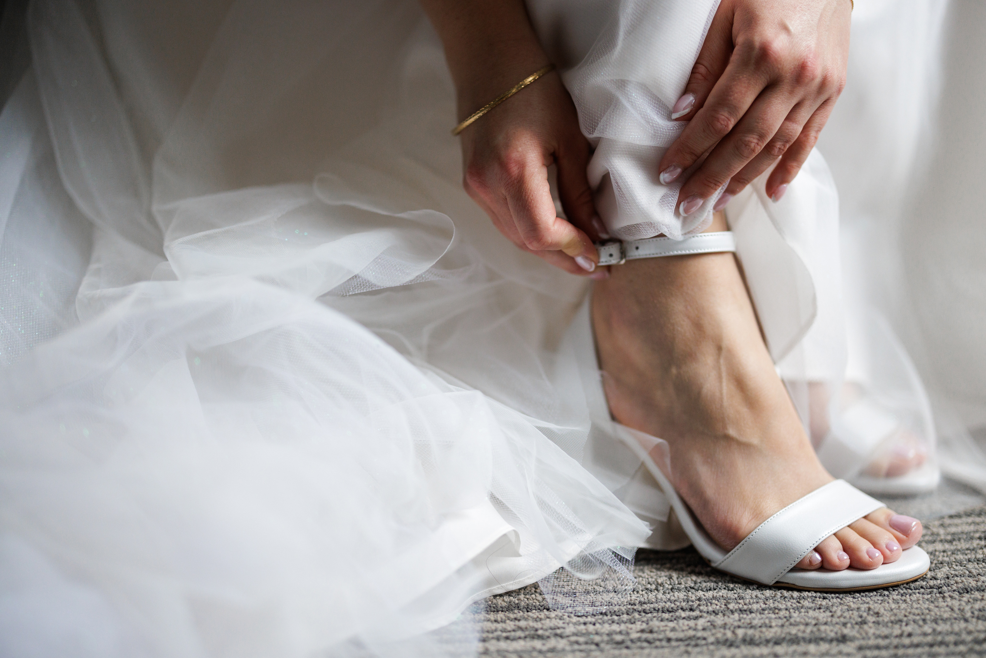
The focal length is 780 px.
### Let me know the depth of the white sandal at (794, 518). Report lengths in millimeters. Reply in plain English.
Measured from the camera, the white sandal at (794, 518) is 379 mm away.

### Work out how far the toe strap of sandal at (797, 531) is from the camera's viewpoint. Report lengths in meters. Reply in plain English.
Seen from the camera, the toe strap of sandal at (797, 531) lies at a depth of 0.373 m.

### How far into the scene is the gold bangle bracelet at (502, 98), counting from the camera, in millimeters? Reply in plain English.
Seen from the camera, the gold bangle bracelet at (502, 98) lies at a depth of 389 mm.

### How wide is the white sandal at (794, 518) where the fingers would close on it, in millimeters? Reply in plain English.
Edge to edge, the white sandal at (794, 518) spans 77 mm.

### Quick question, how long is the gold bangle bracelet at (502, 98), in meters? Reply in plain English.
The span of the gold bangle bracelet at (502, 98) along its longest direction is 0.061 m.

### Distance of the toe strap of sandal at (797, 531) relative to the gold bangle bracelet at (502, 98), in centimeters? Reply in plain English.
The segment joining the gold bangle bracelet at (502, 98) and the toe strap of sandal at (797, 531) has a length of 25.5 cm.

